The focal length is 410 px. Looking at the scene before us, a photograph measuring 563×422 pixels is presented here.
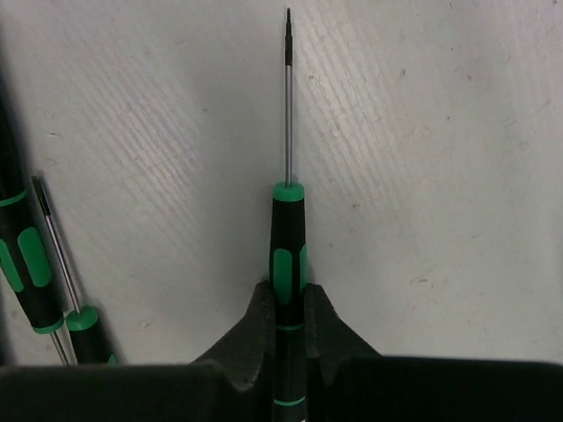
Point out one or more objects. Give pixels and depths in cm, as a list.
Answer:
- slim black-and-green screwdriver (288,240): 13.2 cm

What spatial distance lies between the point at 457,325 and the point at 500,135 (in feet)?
0.262

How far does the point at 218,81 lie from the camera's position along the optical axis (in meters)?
0.117

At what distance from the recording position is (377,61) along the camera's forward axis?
11.9cm

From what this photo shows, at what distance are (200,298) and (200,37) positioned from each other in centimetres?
8.6

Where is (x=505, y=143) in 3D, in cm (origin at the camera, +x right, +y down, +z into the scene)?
(7.4, -2.2, 13.4)

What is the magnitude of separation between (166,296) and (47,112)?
6.9cm

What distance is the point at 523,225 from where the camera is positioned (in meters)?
0.149

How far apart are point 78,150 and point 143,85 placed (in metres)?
0.028

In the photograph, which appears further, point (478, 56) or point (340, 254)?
point (340, 254)

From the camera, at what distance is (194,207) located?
13.3cm

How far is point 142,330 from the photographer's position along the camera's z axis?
0.497ft

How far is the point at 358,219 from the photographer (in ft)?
0.461

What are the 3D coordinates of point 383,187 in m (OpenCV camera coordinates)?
(0.034, -0.008, 0.136)

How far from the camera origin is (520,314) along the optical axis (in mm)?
168

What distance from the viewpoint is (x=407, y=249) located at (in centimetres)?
14.8

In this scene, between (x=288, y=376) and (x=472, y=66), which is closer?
(x=472, y=66)
